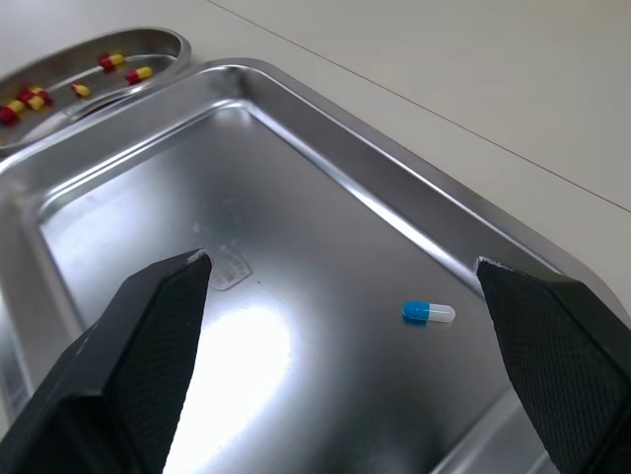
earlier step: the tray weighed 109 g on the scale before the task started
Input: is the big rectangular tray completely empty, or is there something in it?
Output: it's nearly empty, but there is something lying in it.
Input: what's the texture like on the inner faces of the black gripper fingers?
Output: they have a fine, mesh-like textured pattern.
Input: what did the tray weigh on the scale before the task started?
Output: it weighed 109 g.
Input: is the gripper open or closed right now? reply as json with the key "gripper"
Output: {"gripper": "open"}
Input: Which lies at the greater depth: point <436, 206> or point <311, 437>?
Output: Point <436, 206> is the farther one.
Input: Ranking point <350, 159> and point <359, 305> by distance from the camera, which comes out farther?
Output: Looks like point <350, 159>.
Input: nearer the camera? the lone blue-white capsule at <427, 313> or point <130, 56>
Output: The lone blue-white capsule at <427, 313> is the nearer one.
